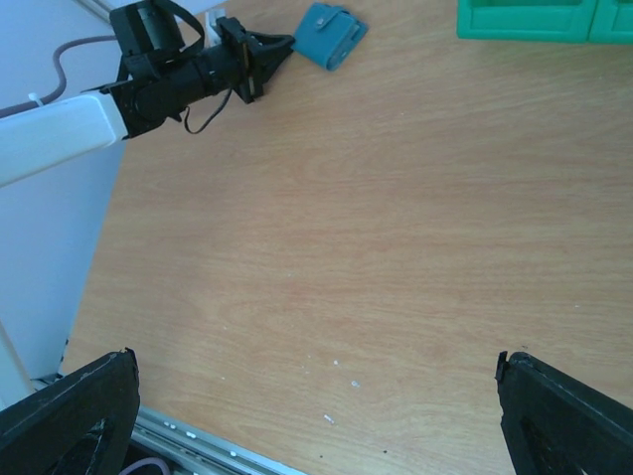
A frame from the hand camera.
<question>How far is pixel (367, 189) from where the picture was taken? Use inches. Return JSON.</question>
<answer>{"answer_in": 17.6}</answer>
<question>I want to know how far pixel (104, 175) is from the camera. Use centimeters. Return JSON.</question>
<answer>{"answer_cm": 79.7}</answer>
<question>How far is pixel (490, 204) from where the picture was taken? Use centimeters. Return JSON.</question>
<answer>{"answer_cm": 37.1}</answer>
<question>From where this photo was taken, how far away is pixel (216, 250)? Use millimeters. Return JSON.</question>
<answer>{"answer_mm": 548}</answer>
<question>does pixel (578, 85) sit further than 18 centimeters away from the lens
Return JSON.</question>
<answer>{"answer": true}</answer>
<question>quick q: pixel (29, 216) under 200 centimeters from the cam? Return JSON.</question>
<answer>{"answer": true}</answer>
